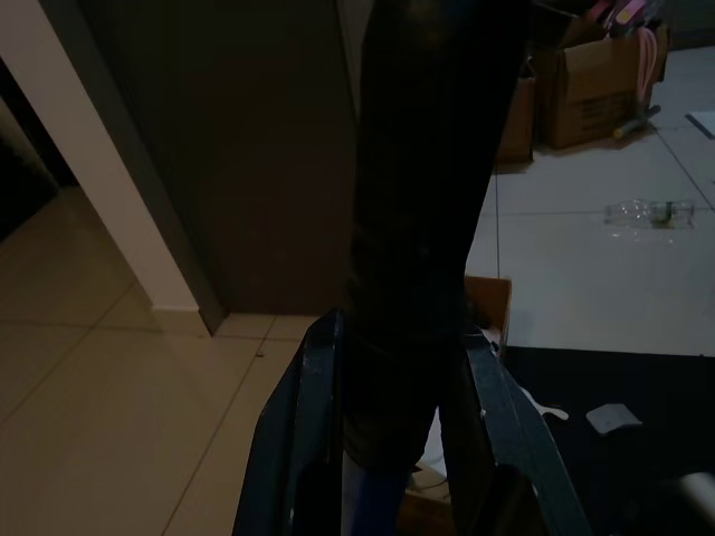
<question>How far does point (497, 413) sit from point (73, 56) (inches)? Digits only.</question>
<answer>36.9</answer>
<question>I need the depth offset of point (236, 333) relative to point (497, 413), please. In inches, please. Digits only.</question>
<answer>40.5</answer>
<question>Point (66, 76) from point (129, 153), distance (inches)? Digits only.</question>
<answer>6.2</answer>
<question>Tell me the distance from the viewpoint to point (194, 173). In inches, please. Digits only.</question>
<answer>35.8</answer>
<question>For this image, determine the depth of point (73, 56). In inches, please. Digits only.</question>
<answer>29.7</answer>
